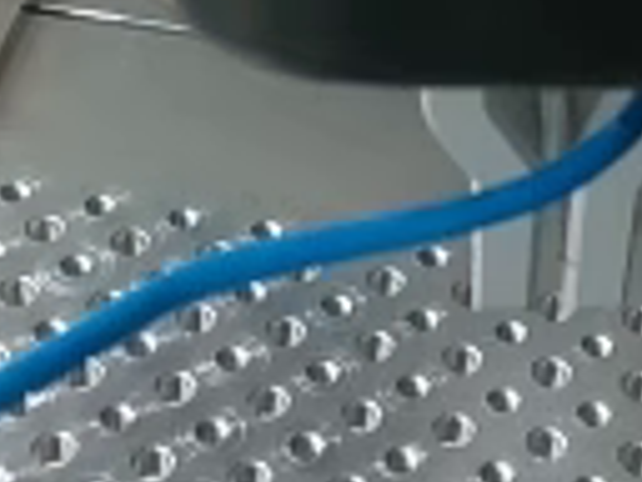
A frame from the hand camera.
Does the spot at pixel column 253, row 343 sit beyond the 20in mark from the camera?
No.
Estimate how far from the lens the spot at pixel column 27, row 263 is. A rough figure will do.
14in.
How much distance separates the camera from the spot at pixel column 468, row 369? A rough figure will do.
13in.
Which has more distance from the camera: the spot at pixel column 183, row 479 or the spot at pixel column 173, row 102?
The spot at pixel column 173, row 102.
Can you tell how far the spot at pixel column 173, row 434 is from the camera? A rough figure will do.
13in.
How much distance separates the camera from the spot at pixel column 393, row 369? A rough figure will do.
13in.
